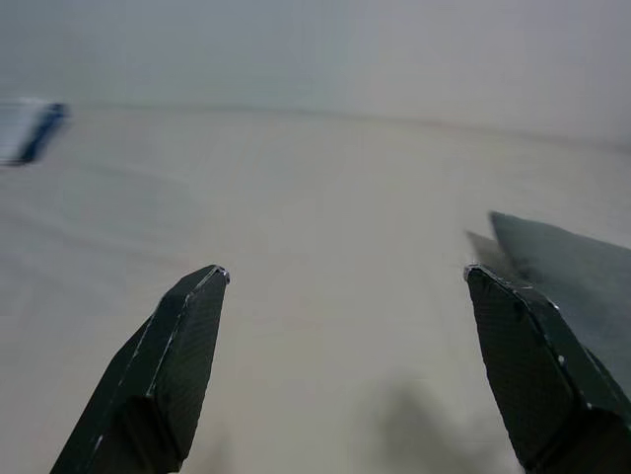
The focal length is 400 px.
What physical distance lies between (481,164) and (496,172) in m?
0.033

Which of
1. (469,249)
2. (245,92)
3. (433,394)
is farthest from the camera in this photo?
(245,92)

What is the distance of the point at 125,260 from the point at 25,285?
0.364 feet

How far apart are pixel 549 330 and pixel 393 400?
0.347m

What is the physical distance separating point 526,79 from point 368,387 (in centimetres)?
79.1

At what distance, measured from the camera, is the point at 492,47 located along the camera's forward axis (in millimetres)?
820

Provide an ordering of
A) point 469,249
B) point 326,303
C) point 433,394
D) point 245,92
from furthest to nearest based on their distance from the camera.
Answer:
point 245,92, point 469,249, point 326,303, point 433,394

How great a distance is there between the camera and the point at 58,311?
0.441m

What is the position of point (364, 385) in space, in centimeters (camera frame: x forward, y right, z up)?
(39.8, 4.6, -14.9)

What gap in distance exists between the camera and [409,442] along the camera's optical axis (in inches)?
14.27

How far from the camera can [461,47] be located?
2.669 ft

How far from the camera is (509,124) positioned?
940mm

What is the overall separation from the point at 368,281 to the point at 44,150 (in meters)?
0.598

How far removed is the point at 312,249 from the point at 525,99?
2.224ft

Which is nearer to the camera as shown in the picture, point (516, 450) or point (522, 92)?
point (516, 450)

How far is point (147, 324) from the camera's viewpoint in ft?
0.255

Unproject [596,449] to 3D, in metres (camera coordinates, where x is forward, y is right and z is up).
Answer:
(0.065, 0.046, -0.035)

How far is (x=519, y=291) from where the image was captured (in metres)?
0.086

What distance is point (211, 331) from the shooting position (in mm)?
99

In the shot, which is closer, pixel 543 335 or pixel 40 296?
pixel 543 335

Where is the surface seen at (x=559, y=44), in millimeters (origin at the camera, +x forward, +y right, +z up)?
(832, 504, 396)

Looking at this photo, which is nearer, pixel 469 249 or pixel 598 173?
pixel 469 249

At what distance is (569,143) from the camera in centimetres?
98.6
